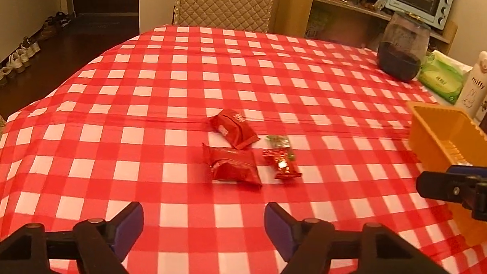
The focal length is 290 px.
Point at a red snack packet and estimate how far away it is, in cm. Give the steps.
Location: (230, 123)
Edges: (220, 112), (246, 145)
Apparent span = √((246 − 220)² + (145 − 112)²) = 42 px
Physical span ≈ 5.4 cm
Depth = focal length × physical span / apparent span = 290 × 5.4 / 42 = 37.3 cm
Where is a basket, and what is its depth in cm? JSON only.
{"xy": [444, 136], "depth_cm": 40.9}
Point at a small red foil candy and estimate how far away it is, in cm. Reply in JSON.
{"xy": [281, 159], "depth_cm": 32.4}
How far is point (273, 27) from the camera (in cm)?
141.1
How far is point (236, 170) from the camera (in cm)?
30.2
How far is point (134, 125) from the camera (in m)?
0.368
